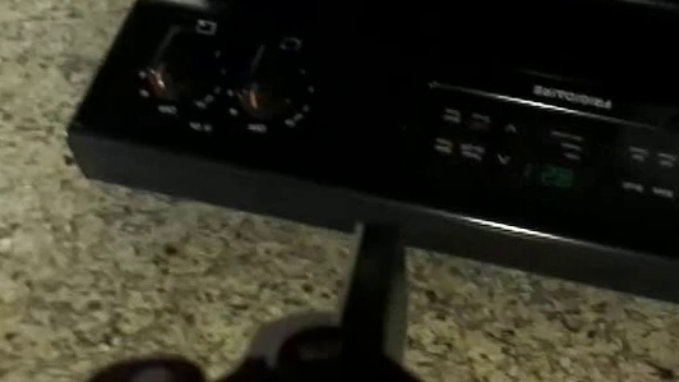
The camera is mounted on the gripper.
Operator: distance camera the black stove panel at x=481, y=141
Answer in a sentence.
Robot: From where the picture was taken, the black stove panel at x=481, y=141 is about 73.5cm away.
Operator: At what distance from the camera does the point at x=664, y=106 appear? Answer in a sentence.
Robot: In this image, the depth of the point at x=664, y=106 is roughly 74.7cm.
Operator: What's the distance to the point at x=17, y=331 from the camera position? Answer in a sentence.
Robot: The point at x=17, y=331 lies at roughly 73.1cm from the camera.
